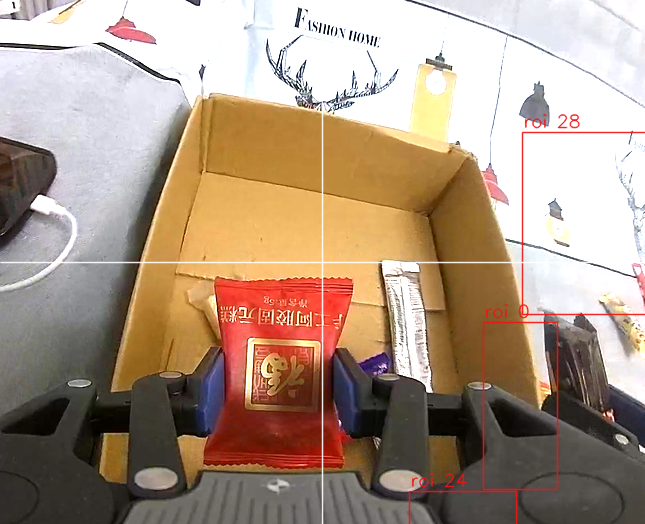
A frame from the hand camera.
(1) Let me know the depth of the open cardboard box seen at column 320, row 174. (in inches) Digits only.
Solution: 17.3
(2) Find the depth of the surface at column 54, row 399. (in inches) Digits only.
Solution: 3.0
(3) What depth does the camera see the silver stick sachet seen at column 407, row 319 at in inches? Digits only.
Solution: 14.9
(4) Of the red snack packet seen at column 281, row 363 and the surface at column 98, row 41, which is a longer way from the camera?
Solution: surface at column 98, row 41
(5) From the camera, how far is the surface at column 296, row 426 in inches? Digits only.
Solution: 5.7
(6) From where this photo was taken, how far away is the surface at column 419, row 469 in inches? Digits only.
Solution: 2.5
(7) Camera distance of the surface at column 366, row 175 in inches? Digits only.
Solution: 17.3
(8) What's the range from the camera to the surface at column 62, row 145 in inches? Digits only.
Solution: 9.9
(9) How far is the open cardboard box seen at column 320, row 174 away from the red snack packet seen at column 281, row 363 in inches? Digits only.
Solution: 12.6
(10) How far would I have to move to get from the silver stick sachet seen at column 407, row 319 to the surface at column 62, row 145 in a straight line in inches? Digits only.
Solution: 12.8
